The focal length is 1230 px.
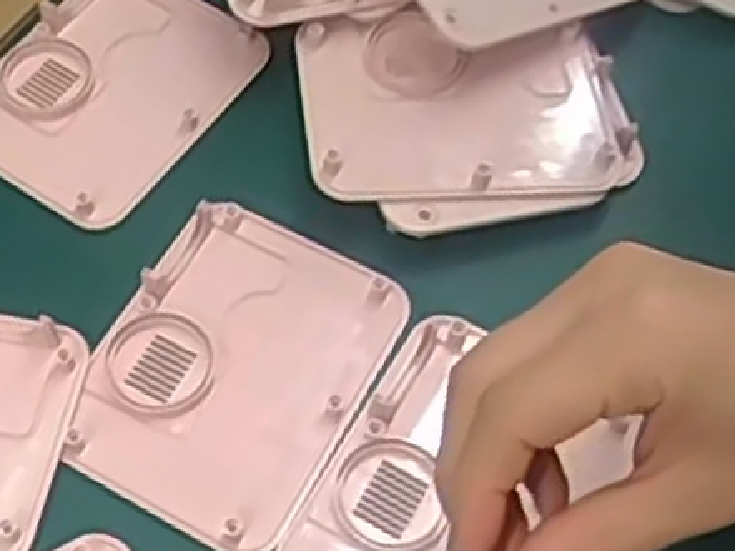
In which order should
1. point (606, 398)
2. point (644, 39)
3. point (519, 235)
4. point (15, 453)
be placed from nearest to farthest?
point (606, 398), point (15, 453), point (519, 235), point (644, 39)

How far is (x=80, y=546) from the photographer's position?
419mm

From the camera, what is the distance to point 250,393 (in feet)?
1.514

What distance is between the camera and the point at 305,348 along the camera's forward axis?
0.474m

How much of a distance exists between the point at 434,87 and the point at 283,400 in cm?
15.0

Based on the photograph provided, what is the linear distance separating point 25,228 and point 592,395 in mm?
288

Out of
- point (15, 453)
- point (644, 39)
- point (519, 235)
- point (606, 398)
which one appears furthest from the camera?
point (644, 39)

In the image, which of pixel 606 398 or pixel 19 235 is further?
pixel 19 235

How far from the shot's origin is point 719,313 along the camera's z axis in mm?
294

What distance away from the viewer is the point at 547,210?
1.634 feet

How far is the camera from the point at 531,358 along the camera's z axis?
30.3 cm

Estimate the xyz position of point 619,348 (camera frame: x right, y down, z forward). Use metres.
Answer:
(0.058, 0.017, 0.291)

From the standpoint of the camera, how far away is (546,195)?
1.630 ft

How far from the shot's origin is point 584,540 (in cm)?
31.0

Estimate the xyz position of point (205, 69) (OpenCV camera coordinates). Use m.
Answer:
(-0.072, -0.092, 0.538)

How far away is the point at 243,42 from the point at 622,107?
0.172m

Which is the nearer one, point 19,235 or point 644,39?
point 19,235

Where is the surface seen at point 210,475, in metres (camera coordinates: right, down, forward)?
(-0.057, 0.072, 0.442)

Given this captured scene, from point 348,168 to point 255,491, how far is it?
13.1 cm

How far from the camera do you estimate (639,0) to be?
55.7 cm

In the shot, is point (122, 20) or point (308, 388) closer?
point (308, 388)

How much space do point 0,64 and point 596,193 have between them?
0.859ft

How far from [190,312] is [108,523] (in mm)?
87
